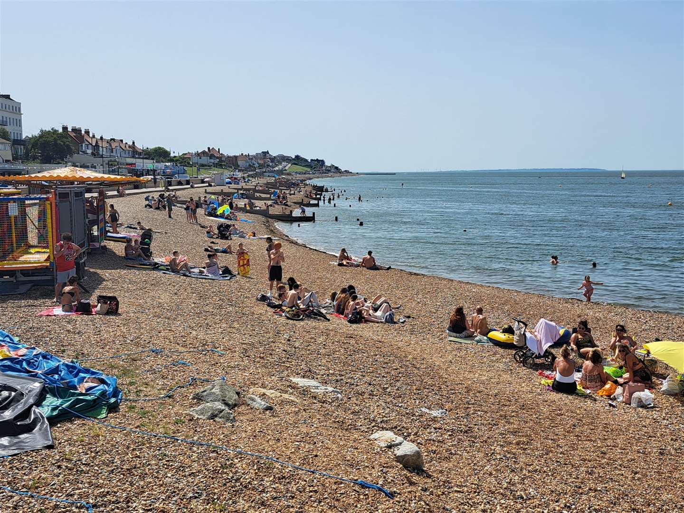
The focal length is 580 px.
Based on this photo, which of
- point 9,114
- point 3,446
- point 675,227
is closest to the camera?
point 3,446

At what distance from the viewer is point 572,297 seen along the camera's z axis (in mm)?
21938

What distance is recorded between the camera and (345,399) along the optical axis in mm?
8477

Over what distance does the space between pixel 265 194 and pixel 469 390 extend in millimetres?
66879

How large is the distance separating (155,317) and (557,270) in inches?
878

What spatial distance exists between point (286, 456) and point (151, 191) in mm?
50926

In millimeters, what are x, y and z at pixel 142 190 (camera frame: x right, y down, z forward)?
(-18209, -5998, 52906)

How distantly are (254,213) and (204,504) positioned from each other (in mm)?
44234

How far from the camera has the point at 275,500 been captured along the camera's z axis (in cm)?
543

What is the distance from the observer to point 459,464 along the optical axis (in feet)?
22.6

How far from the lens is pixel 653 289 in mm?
24094

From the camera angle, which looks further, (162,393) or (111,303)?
(111,303)

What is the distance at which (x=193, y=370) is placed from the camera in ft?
28.3

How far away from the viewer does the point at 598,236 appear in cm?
4494

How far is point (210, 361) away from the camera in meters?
9.14

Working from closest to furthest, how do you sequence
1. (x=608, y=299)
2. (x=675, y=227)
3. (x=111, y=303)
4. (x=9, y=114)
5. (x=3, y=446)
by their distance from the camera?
(x=3, y=446) < (x=111, y=303) < (x=608, y=299) < (x=675, y=227) < (x=9, y=114)

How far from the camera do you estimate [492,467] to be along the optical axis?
6945 mm

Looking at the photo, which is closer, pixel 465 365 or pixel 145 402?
pixel 145 402

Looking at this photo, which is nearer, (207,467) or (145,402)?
(207,467)

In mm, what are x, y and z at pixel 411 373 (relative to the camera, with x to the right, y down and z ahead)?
(1217, 2053, 10219)

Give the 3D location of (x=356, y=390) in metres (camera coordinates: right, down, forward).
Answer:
(0.23, 2.07, 8.94)

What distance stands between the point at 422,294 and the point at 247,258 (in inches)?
228

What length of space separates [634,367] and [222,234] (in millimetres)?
22034
